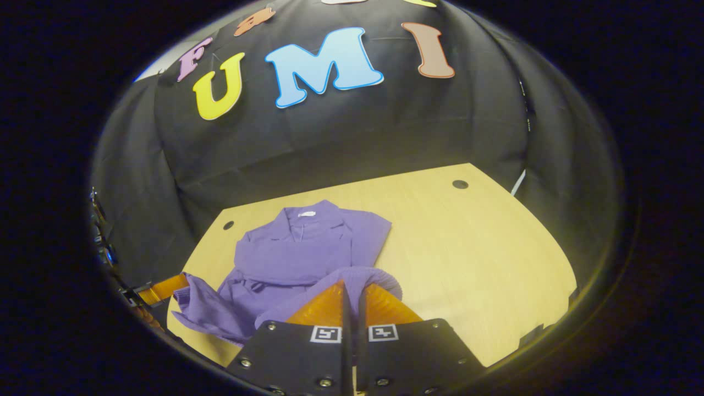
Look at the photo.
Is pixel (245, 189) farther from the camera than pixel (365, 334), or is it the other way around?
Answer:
pixel (245, 189)
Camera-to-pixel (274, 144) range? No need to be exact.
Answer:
54 cm
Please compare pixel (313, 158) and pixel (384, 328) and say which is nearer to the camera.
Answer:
pixel (384, 328)
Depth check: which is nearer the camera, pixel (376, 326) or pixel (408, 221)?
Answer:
pixel (376, 326)
